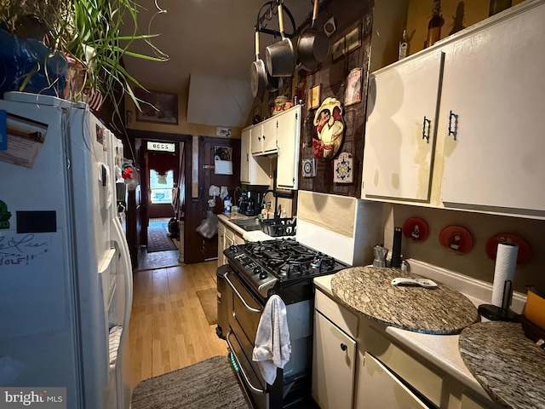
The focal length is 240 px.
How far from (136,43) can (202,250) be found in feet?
9.85

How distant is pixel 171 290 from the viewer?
3164 millimetres

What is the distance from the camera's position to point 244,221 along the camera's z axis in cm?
307

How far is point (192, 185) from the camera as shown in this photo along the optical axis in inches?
157

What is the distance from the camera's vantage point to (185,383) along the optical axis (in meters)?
1.73

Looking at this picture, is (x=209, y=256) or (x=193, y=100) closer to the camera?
(x=193, y=100)

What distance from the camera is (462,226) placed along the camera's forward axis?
49.3 inches

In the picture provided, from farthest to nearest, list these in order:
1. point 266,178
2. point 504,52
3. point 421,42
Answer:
1. point 266,178
2. point 421,42
3. point 504,52

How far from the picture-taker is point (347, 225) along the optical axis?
1622mm

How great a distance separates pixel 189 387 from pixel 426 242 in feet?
6.12

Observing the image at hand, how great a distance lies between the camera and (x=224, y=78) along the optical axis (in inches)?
137

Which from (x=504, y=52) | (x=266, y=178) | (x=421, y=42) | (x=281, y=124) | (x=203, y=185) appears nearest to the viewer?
(x=504, y=52)

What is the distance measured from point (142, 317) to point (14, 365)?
1.96 metres

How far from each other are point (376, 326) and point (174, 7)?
9.56 feet

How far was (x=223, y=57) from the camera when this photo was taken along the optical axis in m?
2.97

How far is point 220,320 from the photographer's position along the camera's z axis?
2160 millimetres

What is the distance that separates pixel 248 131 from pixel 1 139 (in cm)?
288

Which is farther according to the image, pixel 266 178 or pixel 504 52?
pixel 266 178

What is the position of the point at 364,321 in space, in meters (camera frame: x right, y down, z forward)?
(0.43, 0.55, 1.13)

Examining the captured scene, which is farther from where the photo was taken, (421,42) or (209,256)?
(209,256)

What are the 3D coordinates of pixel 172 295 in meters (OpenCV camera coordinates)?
(-1.26, 1.14, 3.03)

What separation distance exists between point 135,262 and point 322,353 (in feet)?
11.1

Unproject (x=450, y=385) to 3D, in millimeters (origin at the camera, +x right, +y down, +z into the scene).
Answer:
(583, 595, 790)
